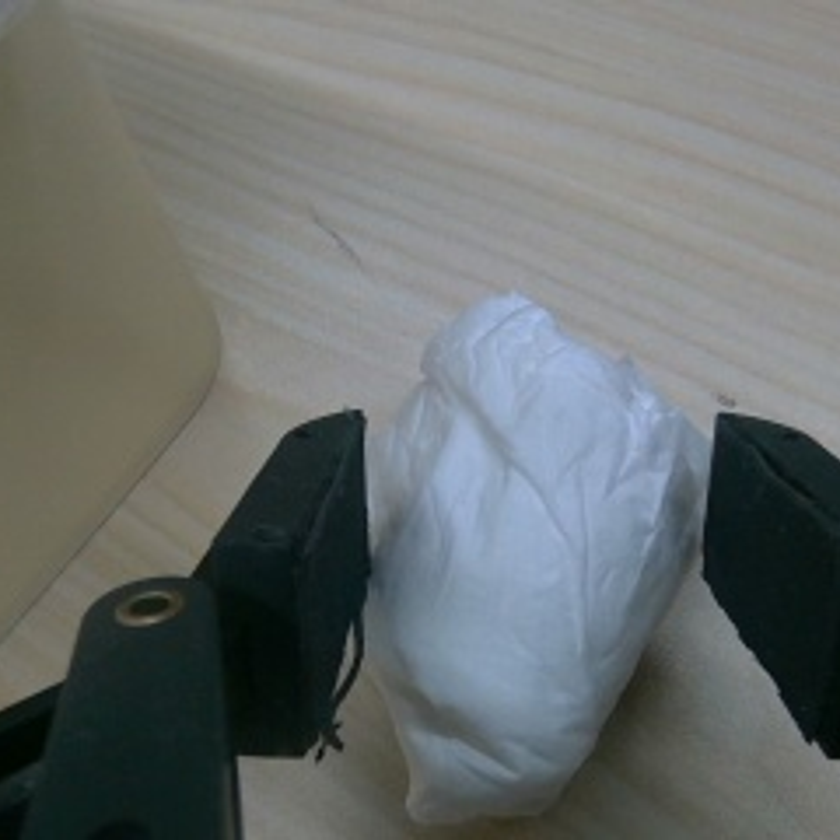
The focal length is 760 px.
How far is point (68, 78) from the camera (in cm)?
9.7
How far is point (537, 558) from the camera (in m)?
0.08
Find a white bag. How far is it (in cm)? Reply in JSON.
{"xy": [537, 463], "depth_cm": 8.8}
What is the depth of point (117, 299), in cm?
12.1
